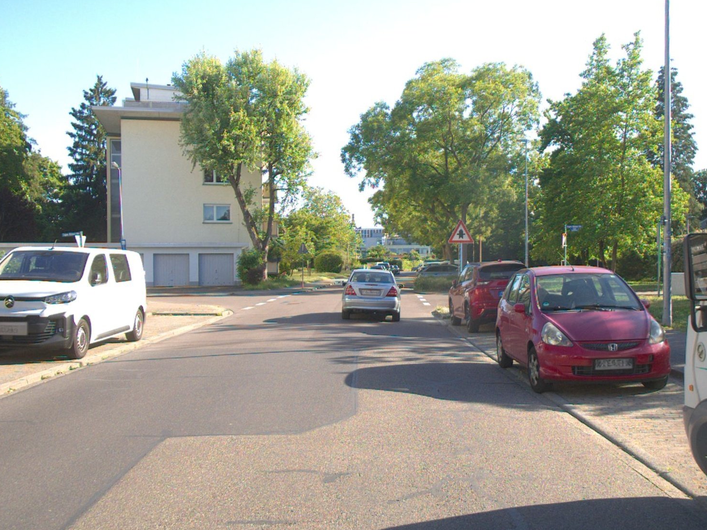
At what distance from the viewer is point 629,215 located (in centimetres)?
4891

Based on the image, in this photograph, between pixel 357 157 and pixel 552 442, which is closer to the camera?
pixel 552 442

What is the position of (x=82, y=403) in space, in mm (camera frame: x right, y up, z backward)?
(-3174, -1553, -9159)

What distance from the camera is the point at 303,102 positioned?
55.4m

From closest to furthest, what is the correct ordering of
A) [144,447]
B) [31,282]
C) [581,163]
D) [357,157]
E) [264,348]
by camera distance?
[144,447], [31,282], [264,348], [357,157], [581,163]

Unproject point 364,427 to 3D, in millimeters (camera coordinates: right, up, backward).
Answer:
(105, -1509, -7549)

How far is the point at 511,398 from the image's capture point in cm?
925

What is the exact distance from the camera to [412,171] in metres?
48.7

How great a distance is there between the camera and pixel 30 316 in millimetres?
12714

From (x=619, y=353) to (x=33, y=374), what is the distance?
8.40 m

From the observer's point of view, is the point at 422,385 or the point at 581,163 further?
the point at 581,163

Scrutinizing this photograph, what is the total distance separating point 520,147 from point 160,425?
51013mm

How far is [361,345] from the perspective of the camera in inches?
605

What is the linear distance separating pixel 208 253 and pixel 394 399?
4495 cm

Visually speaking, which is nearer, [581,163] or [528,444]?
[528,444]

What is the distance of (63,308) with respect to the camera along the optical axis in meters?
12.9

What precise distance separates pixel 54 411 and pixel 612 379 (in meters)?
6.48

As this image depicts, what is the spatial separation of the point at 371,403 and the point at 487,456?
8.62 ft

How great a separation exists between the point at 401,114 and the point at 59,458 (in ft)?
145

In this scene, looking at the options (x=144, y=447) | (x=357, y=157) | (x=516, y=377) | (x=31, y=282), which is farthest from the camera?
(x=357, y=157)

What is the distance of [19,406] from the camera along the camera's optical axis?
30.4 feet

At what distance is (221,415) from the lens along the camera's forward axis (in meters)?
8.18

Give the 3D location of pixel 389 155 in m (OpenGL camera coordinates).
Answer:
(2.10, 6.14, -45.47)
